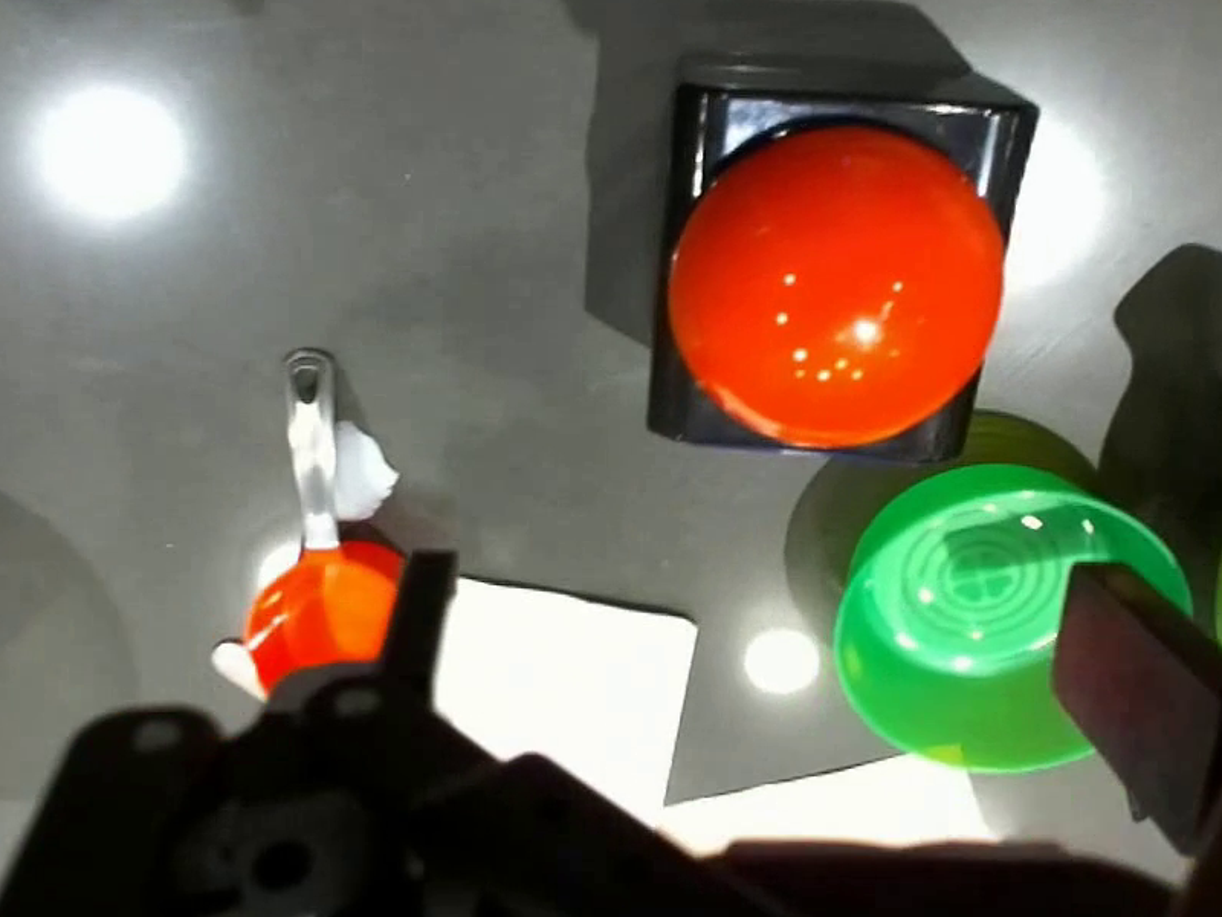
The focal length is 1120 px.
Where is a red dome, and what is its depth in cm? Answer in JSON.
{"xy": [839, 260], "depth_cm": 27.9}
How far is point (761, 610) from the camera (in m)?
0.45
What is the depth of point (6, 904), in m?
0.09
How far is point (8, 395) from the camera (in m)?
0.45
